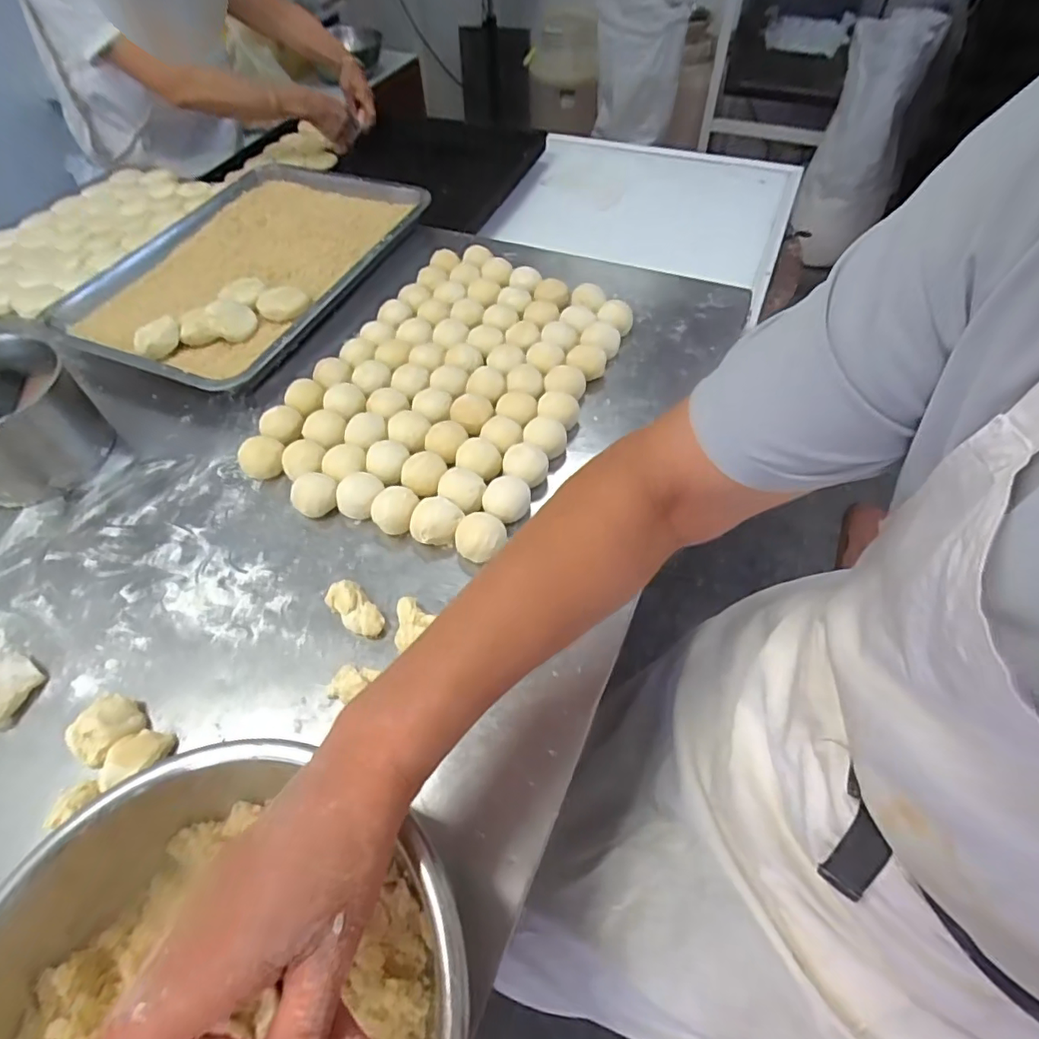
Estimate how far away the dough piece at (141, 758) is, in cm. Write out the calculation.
Opposite edges: (97, 780), (176, 737)
True size ≈ 6.7 cm
Size in pixels = √((176 − 97)² + (780 − 737)²) = 90 px
Focal length ≈ 550 px
Depth = focal length × true size ÷ size in pixels = 550 × 6.7 ÷ 90 = 40.9 cm
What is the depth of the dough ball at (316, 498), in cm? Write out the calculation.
Opposite edges: (313, 472), (313, 519)
True size ≈ 4.7 cm
Size in pixels = 519 − 472 = 47 px
Depth = focal length × true size ÷ size in pixels = 550 × 4.7 ÷ 47 = 55.0 cm
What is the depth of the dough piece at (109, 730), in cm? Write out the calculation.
Opposite edges: (74, 757), (139, 702)
True size ≈ 6.4 cm
Size in pixels = √((139 − 74)² + (757 − 702)²) = 85 px
Depth = focal length × true size ÷ size in pixels = 550 × 6.4 ÷ 85 = 41.4 cm
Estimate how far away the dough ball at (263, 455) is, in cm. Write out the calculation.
Opposite edges: (237, 458), (282, 458)
True size ≈ 4.7 cm
Size in pixels = 282 − 237 = 45 px
Depth = focal length × true size ÷ size in pixels = 550 × 4.7 ÷ 45 = 57.4 cm
